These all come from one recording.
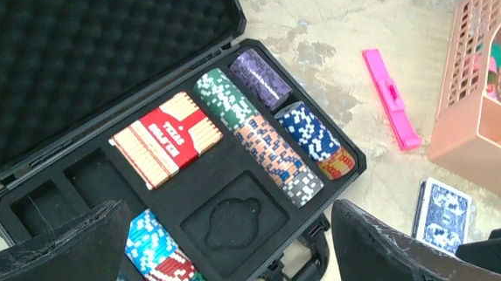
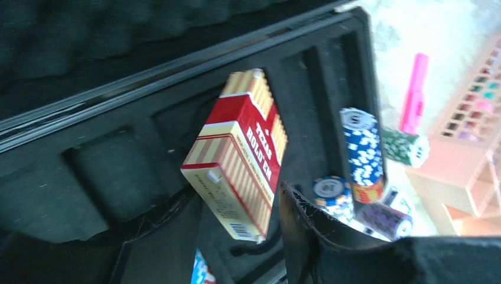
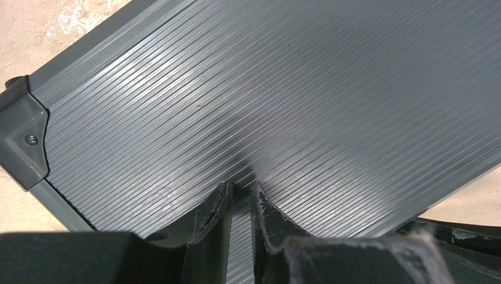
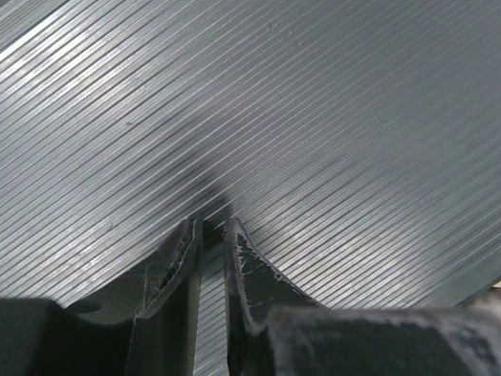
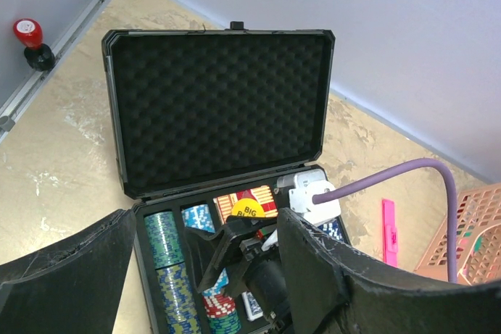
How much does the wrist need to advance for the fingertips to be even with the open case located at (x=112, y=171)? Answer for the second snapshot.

~2.1 centimetres.

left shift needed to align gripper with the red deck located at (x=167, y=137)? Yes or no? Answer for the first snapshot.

Yes.

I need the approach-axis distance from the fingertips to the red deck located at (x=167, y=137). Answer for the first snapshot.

~17.6 centimetres.

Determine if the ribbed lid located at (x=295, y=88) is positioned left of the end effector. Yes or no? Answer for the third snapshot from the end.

No.

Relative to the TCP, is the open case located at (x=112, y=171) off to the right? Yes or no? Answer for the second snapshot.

No.

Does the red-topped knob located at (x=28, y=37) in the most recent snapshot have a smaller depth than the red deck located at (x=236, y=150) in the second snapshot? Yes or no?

No.

